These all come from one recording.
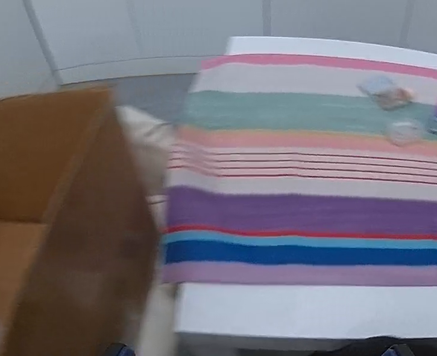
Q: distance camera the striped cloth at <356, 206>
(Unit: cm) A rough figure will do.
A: 40 centimetres
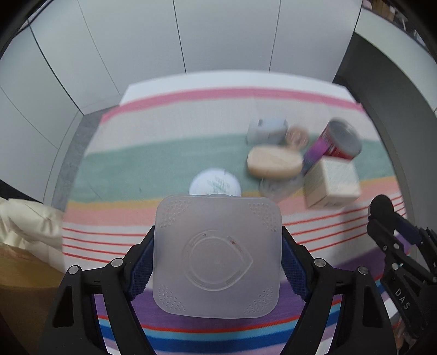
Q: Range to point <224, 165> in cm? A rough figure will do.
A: 21 centimetres
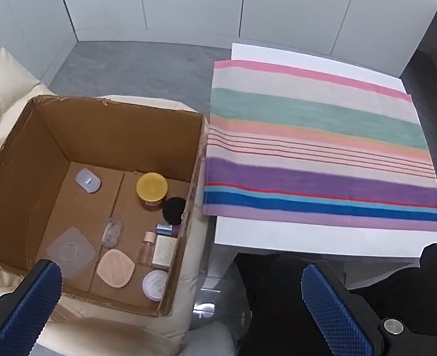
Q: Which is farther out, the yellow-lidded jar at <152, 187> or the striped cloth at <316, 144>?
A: the striped cloth
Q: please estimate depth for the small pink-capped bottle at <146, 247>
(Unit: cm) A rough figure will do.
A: 52 centimetres
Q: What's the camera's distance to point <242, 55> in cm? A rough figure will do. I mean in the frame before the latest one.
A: 68 centimetres
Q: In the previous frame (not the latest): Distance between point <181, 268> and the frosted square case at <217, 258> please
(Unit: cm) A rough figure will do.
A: 2 centimetres
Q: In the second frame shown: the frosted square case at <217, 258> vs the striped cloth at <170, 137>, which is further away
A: the striped cloth
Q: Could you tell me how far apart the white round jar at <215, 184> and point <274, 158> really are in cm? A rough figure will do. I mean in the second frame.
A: 7 centimetres
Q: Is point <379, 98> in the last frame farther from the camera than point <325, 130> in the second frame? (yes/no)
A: yes
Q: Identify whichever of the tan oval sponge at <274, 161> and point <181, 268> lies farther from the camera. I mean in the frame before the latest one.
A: the tan oval sponge at <274, 161>
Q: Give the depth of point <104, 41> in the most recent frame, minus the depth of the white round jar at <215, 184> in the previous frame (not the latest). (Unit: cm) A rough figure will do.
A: 122 centimetres
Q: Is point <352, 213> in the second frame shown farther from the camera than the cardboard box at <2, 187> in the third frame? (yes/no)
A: no
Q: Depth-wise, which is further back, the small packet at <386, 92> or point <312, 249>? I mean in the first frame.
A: the small packet at <386, 92>
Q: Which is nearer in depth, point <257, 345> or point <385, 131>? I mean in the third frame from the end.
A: point <257, 345>
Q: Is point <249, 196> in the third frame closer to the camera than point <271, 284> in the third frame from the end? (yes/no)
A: no
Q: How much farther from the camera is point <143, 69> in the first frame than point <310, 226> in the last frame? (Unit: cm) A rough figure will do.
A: 90 centimetres
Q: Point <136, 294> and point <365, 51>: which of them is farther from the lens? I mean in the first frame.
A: point <365, 51>
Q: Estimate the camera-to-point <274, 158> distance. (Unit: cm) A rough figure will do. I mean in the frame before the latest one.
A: 17 centimetres
